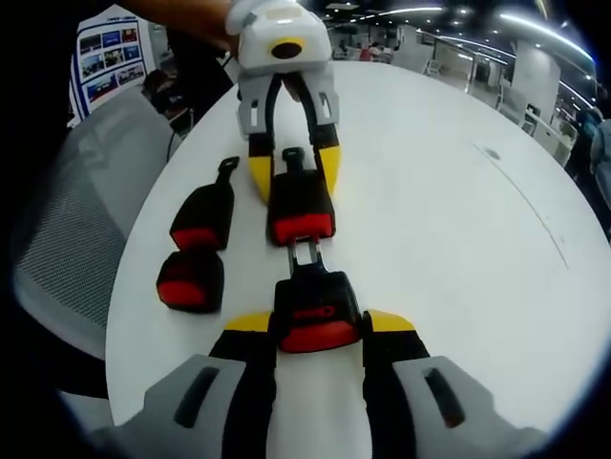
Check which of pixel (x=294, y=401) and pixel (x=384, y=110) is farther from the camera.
Pixel (x=384, y=110)
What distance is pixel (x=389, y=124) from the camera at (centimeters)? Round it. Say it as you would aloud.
Thirty-one centimetres
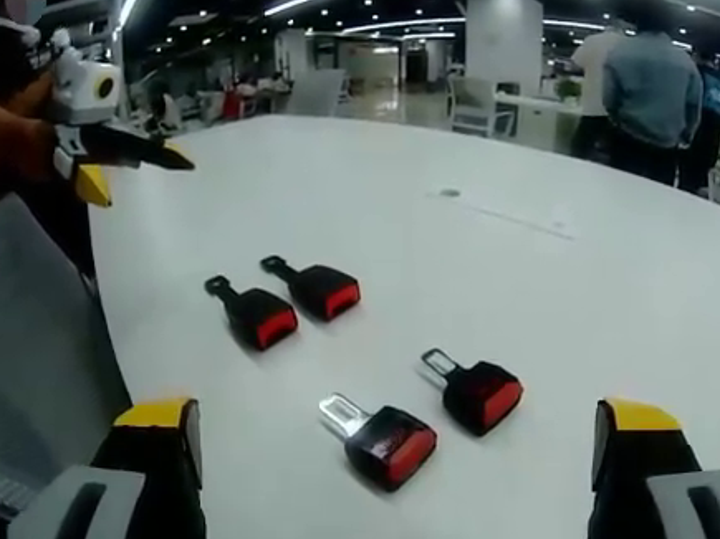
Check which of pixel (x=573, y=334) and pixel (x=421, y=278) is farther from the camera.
Pixel (x=421, y=278)
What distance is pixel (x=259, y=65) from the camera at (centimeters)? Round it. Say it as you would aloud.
Five hundred fifty-seven centimetres
